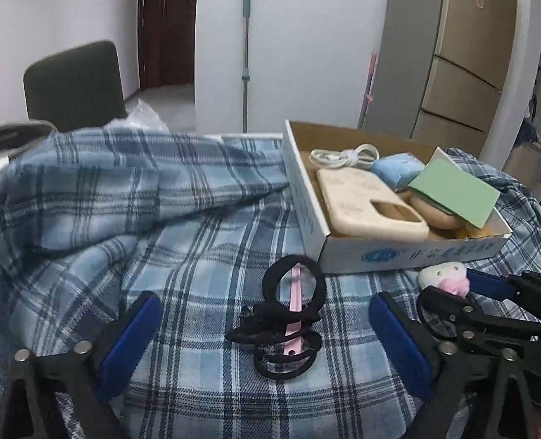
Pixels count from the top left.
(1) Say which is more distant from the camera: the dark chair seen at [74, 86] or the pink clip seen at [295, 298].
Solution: The dark chair is the more distant one.
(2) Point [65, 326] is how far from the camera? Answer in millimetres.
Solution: It's about 93 mm away.
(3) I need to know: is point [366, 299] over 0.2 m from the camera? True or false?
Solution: false
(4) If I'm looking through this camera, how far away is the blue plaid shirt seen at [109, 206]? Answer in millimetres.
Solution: Maybe 148 mm.
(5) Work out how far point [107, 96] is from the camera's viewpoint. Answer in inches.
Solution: Around 26.4 in.
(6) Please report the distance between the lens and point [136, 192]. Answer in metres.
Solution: It's 0.158 m away.
